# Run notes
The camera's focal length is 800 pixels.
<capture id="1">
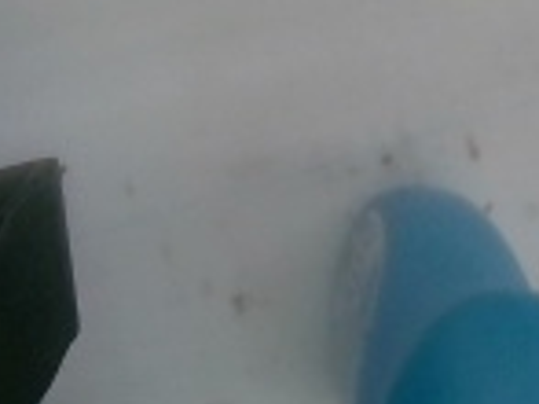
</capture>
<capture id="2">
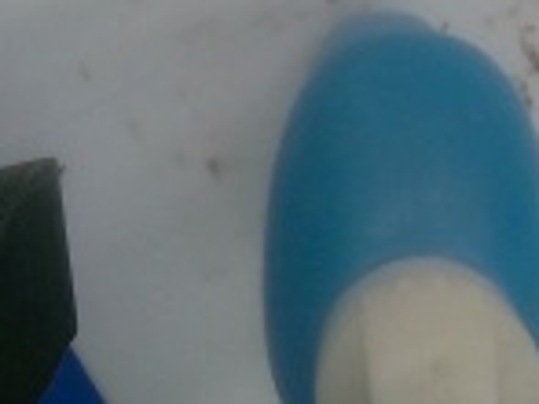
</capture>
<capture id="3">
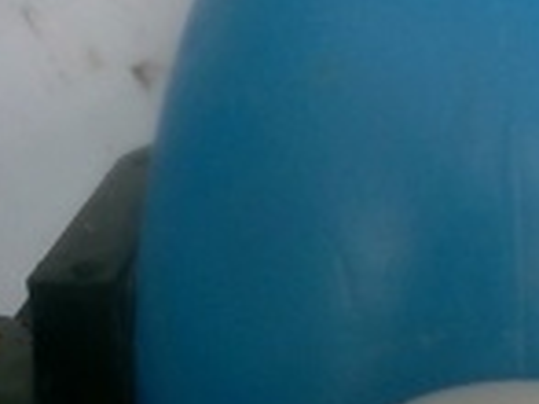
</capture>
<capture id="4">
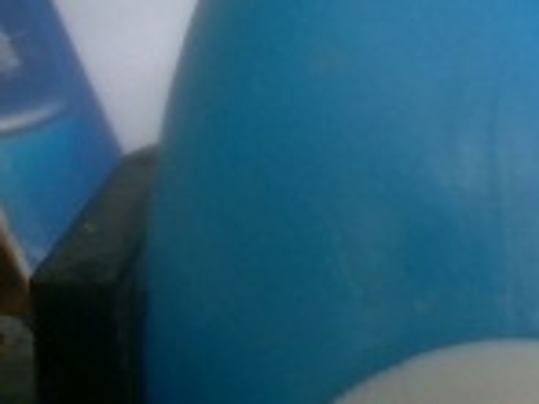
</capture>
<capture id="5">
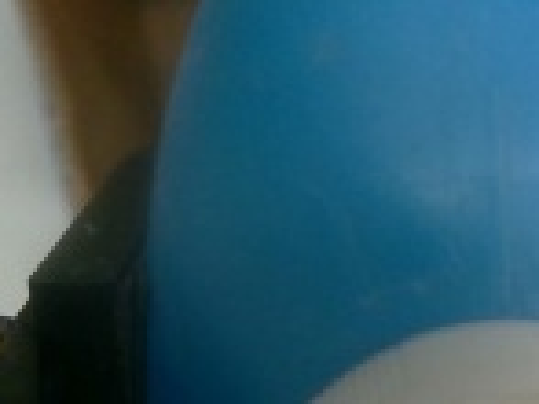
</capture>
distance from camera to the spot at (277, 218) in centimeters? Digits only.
7.0
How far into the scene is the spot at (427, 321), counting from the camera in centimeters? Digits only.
6.5
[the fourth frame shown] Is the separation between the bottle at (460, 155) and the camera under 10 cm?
yes
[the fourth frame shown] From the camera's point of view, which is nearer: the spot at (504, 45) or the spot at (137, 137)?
spot at (504, 45)
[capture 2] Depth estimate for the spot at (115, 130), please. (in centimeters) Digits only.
30.0
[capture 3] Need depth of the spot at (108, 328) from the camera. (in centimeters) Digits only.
7.7
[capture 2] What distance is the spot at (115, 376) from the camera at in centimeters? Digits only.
32.6
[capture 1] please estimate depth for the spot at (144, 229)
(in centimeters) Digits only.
29.9
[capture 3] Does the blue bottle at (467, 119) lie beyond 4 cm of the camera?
yes
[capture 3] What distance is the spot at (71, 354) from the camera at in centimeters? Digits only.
7.8
